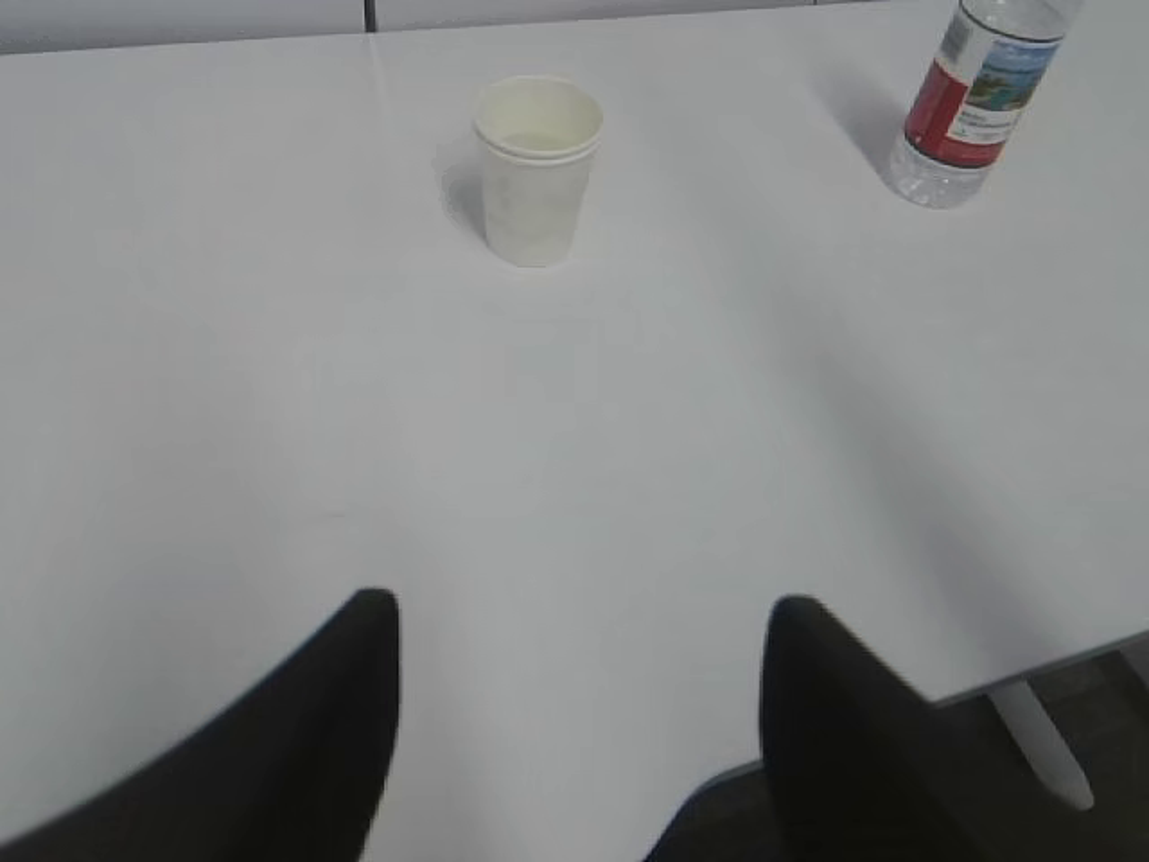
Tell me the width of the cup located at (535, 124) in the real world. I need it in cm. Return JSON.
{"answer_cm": 5.6}
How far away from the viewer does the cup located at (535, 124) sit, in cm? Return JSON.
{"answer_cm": 49.6}
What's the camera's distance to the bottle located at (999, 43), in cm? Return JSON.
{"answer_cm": 49.8}
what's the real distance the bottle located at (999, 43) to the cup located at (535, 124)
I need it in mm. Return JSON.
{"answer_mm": 263}
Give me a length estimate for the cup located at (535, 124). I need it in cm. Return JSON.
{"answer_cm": 10.2}
